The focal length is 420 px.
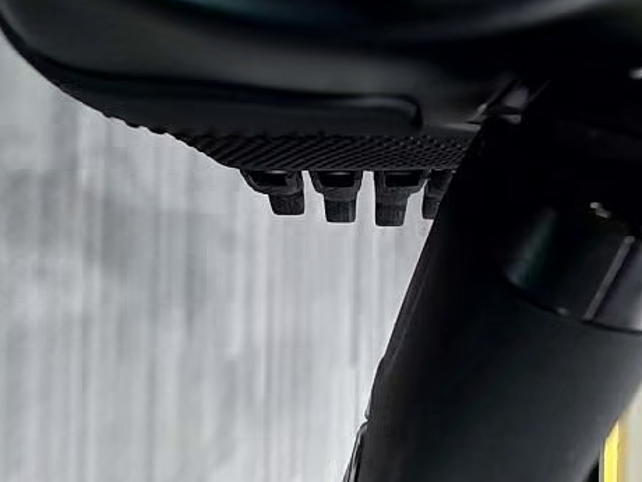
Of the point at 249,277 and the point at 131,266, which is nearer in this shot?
the point at 131,266

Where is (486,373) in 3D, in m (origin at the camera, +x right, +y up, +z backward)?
(0.025, -0.020, -0.061)

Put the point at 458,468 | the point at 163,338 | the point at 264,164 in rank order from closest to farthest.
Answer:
the point at 458,468 → the point at 264,164 → the point at 163,338

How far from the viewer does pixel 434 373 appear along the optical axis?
0.220 ft

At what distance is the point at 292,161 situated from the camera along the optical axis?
4.11 inches

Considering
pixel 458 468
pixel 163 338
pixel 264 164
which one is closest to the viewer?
pixel 458 468

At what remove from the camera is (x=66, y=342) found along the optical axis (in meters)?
0.60

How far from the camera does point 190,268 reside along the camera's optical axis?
2.408ft

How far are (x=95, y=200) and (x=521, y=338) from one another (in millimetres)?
656

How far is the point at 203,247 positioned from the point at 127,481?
0.38 m

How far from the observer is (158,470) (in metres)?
0.71

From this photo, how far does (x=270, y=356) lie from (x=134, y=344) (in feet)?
0.90

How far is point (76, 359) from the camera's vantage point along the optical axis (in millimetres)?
611

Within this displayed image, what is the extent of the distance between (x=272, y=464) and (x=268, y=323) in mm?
299

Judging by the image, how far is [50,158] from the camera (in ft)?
1.90

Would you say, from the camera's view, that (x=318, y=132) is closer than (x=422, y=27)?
No

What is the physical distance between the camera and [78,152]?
0.60 metres

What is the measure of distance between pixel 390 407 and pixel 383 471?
1.4cm

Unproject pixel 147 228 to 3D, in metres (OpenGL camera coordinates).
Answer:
(-0.261, 0.018, -0.673)

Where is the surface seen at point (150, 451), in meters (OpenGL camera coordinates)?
(-0.271, -0.338, -0.698)

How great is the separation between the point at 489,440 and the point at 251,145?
7.2cm

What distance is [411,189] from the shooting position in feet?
0.46

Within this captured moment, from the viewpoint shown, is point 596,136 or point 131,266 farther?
point 131,266
